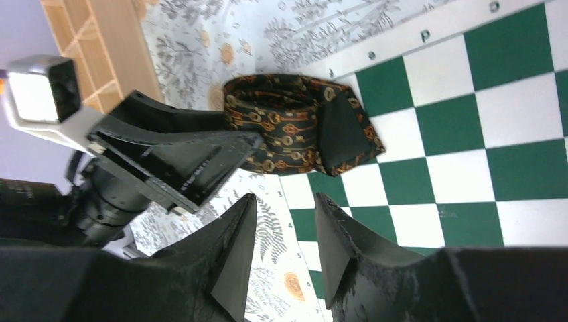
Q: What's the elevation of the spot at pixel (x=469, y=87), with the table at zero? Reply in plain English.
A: Its height is 0mm.
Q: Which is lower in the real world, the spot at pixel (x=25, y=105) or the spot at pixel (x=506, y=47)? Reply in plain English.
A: The spot at pixel (x=506, y=47) is lower.
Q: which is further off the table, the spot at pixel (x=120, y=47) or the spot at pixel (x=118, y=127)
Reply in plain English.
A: It's the spot at pixel (x=118, y=127).
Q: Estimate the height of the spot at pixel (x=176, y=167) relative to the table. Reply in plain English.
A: Its height is 102mm.
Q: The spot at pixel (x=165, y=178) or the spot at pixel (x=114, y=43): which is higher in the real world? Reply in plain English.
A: The spot at pixel (x=165, y=178) is higher.
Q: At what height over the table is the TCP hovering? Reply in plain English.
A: The drop is 115mm.
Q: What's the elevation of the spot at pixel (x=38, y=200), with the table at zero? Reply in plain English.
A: Its height is 181mm.
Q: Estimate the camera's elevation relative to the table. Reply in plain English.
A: It's 218mm up.
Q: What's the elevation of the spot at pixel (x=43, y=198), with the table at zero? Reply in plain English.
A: It's 178mm up.
